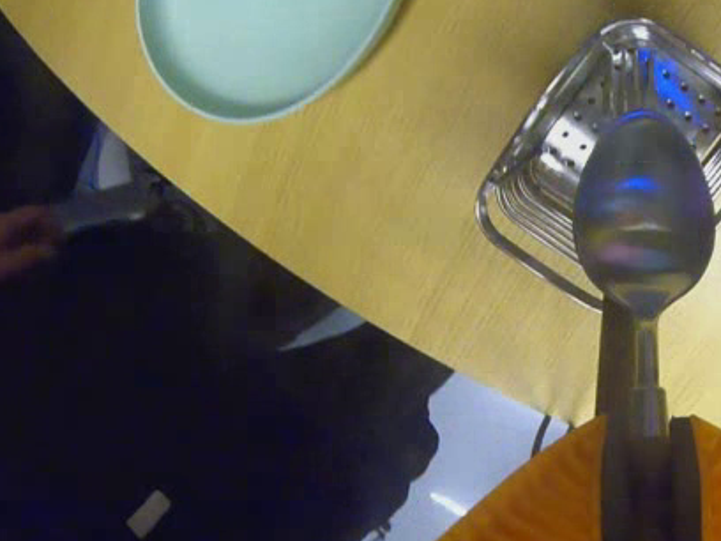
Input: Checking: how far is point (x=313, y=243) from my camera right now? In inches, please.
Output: 14 inches
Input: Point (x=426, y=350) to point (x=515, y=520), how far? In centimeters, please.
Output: 26 centimeters
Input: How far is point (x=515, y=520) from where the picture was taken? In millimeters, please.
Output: 97 millimeters
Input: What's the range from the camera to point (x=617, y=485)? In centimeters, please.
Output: 10 centimeters
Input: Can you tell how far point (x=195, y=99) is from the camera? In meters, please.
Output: 0.35 meters
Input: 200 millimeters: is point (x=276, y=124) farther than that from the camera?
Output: Yep
